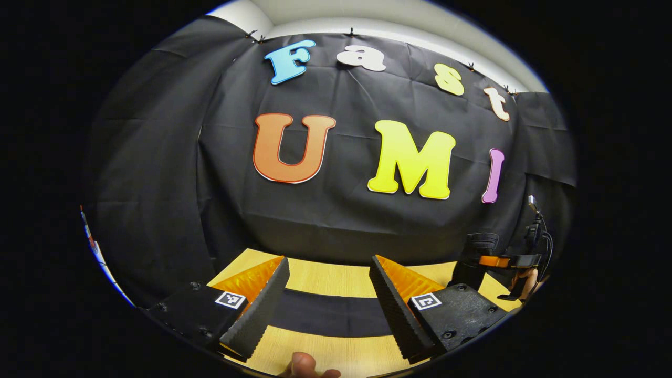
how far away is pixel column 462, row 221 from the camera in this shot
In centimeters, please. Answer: 56.6
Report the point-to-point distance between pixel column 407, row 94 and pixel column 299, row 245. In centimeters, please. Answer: 84.5
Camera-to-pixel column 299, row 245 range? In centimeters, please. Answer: 61.7
